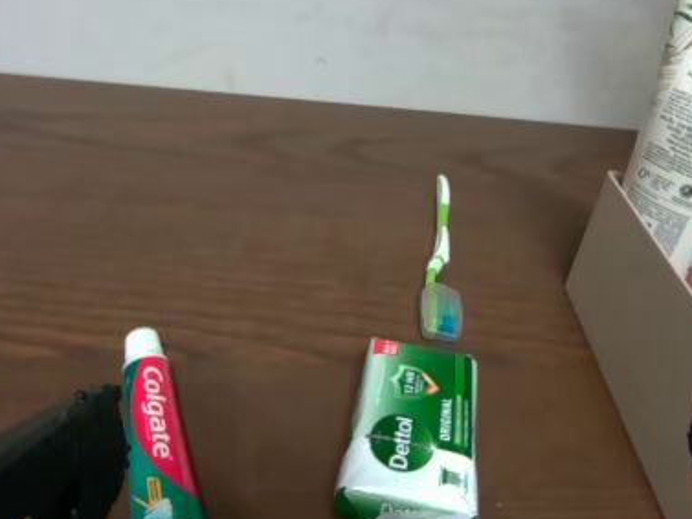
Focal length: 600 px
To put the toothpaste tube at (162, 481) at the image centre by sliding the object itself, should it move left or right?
Right
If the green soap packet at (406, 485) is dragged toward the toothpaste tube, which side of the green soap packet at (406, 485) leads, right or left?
Left
